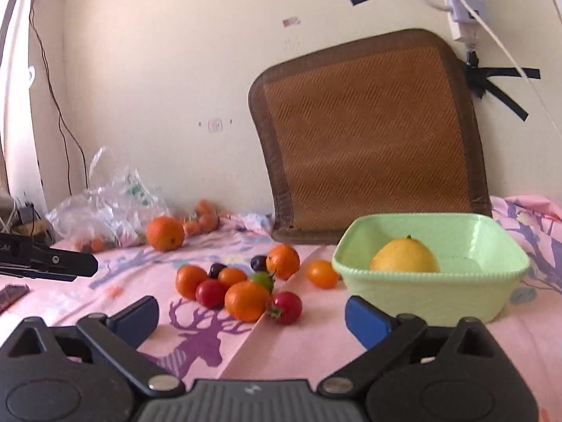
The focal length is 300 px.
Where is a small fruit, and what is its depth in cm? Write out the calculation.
Location: (246, 283)
Edge pixels: (239, 320), (255, 281)
Size in the image = √((255 − 239)² + (320 − 281)²) = 42 px
Real size ≈ 3.8 cm
Distance = focal length × real size / size in the image = 300 × 3.8 / 42 = 27.1 cm
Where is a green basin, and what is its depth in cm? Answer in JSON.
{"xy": [431, 291], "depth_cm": 17.9}
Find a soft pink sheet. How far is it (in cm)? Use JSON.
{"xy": [297, 351], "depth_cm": 21.3}
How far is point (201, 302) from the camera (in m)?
0.294
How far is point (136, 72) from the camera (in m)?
0.635
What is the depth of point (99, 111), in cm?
73.8
